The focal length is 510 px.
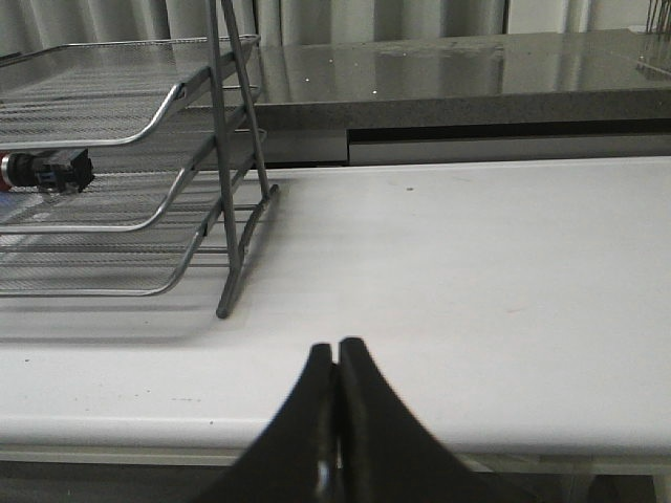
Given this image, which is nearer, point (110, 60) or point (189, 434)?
point (189, 434)

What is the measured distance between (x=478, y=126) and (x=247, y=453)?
69.6cm

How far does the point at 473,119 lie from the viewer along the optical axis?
694mm

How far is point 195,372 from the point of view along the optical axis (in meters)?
0.384

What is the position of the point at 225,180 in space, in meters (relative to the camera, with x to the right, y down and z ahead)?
(-0.095, -0.053, 0.463)

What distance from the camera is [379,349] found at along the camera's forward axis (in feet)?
1.295

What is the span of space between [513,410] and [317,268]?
0.229 metres

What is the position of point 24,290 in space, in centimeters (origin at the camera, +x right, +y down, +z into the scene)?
(-24.2, 4.1, 41.1)

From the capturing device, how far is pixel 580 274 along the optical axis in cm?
47.1

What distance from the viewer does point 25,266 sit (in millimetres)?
535

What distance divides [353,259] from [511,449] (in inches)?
9.49

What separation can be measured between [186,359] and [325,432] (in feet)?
1.128

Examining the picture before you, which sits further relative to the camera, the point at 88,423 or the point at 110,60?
the point at 110,60

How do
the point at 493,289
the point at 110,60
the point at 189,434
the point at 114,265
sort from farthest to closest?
the point at 110,60 > the point at 114,265 > the point at 493,289 > the point at 189,434

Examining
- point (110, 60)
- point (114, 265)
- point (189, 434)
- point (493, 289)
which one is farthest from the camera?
point (110, 60)

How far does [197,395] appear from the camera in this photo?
1.195 ft

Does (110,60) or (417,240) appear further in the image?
(110,60)

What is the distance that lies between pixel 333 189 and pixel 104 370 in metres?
0.373

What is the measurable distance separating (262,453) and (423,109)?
26.23 inches

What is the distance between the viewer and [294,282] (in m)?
0.485

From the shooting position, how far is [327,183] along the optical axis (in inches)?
27.29

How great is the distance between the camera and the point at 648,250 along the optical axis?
0.501 m

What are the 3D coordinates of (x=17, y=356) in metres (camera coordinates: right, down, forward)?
(-0.250, 0.093, 0.414)
